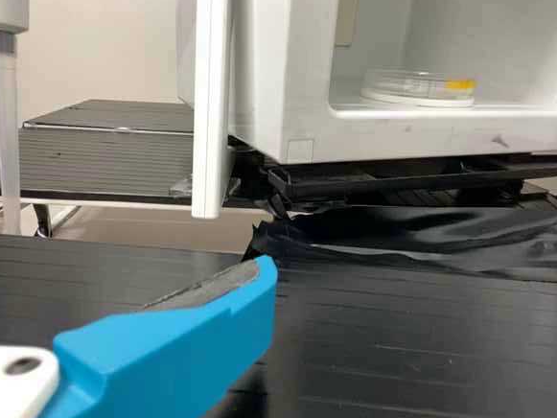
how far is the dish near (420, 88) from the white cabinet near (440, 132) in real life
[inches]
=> 2.0 inches
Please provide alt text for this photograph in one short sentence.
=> A blue gripper finger extends over a black surface in front of an open white appliance holding a clear round dish.
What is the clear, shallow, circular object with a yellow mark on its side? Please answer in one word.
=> Dish
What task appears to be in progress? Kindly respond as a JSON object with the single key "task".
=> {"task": "placing a clear dish into an open white appliance or retrieving it from there"}
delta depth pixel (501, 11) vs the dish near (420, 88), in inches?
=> 3.8 inches
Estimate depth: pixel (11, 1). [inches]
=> 10.8 inches
